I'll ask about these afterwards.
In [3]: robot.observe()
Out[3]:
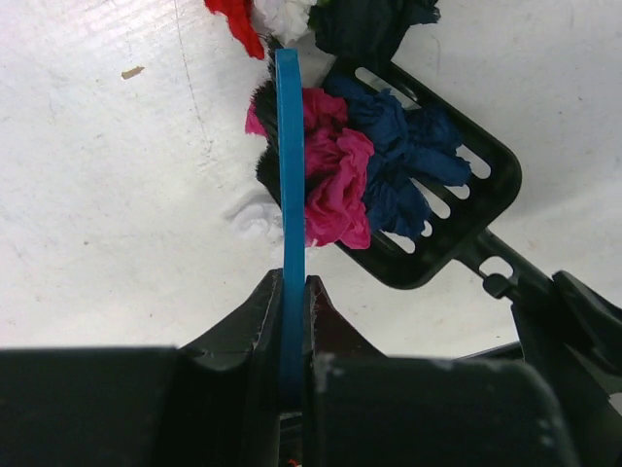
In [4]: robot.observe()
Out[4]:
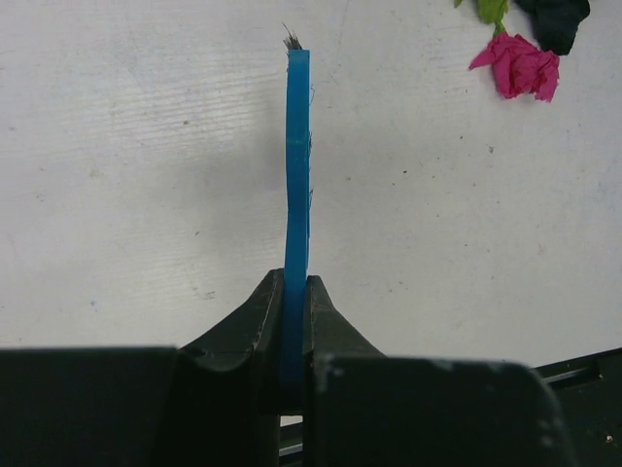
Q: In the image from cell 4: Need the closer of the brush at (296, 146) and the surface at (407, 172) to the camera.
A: the brush at (296, 146)
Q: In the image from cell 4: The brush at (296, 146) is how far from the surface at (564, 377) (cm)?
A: 41.8cm
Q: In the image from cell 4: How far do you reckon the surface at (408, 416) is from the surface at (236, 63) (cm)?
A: 27.4cm
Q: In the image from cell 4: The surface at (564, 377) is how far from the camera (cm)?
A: 39.6cm
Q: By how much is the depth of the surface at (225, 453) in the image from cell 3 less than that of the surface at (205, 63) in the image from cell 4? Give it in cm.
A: 19.5cm
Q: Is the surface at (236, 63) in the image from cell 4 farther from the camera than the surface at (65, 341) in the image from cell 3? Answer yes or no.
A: no
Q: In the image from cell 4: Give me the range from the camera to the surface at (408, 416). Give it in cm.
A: 3.2cm
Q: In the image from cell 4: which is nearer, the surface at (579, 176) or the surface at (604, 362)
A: the surface at (579, 176)
